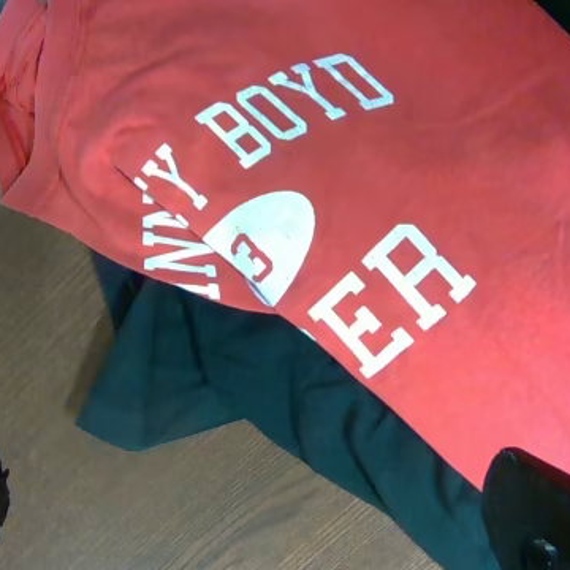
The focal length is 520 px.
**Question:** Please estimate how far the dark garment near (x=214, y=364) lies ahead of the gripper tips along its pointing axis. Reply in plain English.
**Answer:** To be level with the dark garment near (x=214, y=364), the gripper must still advance 18.6 cm.

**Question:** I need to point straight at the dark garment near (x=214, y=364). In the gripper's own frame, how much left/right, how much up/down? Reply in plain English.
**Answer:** Aligning the claw with the dark garment near (x=214, y=364) in the gripper's frame takes 1.9 cm to the left and 10.0 cm down.

